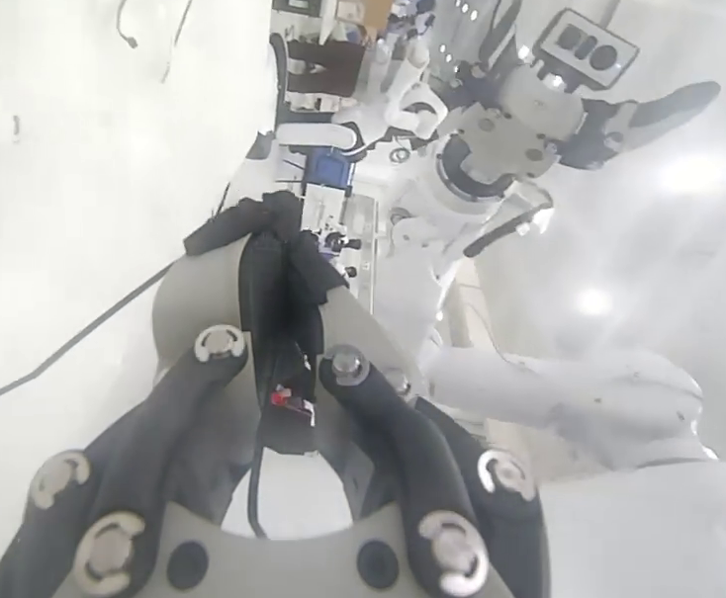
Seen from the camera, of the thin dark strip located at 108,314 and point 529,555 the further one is the thin dark strip located at 108,314.
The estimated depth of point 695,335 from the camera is 419 centimeters.
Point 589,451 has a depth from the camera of 58 centimeters.
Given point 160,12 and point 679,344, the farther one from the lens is point 679,344.
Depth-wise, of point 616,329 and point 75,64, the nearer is point 75,64.
